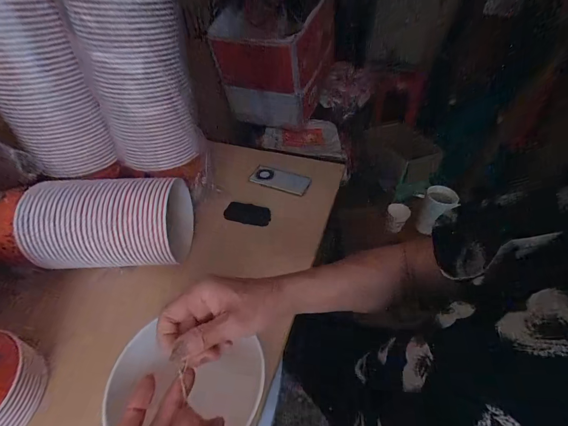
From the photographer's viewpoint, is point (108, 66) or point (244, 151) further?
point (244, 151)

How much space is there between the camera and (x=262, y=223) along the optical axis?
671 mm

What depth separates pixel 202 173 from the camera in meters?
0.645

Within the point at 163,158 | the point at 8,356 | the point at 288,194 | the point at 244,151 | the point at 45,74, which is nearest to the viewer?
the point at 8,356

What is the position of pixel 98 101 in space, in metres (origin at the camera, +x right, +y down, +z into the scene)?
(-0.344, -0.207, 0.514)

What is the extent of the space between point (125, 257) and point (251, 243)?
0.866ft

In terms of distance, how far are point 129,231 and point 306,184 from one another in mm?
440

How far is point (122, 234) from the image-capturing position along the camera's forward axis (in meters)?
0.517

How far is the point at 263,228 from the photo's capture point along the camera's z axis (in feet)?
2.201

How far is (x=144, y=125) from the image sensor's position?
547 mm

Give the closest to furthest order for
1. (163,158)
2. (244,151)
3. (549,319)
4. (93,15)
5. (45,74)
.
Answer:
(549,319)
(93,15)
(45,74)
(163,158)
(244,151)

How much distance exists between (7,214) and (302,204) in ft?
1.897

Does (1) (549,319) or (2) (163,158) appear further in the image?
(2) (163,158)

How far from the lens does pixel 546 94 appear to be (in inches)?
14.68

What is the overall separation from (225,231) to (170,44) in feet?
1.265

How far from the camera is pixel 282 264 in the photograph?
671mm

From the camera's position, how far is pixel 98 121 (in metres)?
0.542

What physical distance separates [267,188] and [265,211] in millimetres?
95

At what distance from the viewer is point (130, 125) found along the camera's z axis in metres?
0.544

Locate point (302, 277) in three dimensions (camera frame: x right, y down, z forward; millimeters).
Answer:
(22, 74, 321)

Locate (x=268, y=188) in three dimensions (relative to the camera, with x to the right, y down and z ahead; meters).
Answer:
(-0.042, -0.065, 0.746)

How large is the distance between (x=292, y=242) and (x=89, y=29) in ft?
1.756
